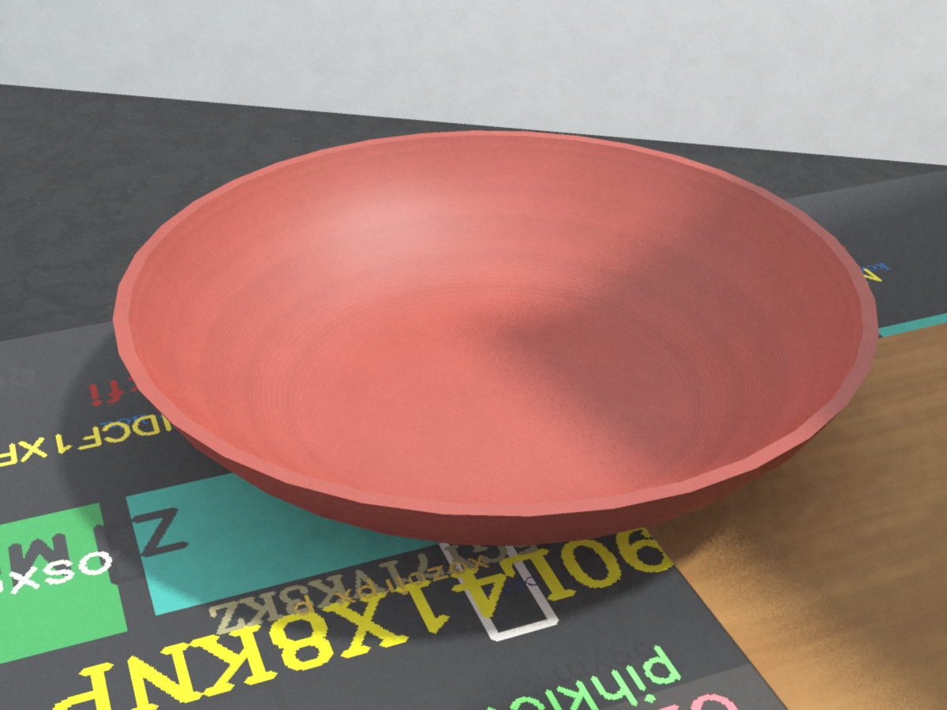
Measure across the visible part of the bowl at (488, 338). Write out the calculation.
Actual span ~ 15.0 cm
Edge pixels: (116, 338), (877, 338)
Span in the image = 877 - 116 = 761 px
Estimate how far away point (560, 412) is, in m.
0.282
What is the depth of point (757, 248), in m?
0.304
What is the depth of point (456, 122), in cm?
264.7
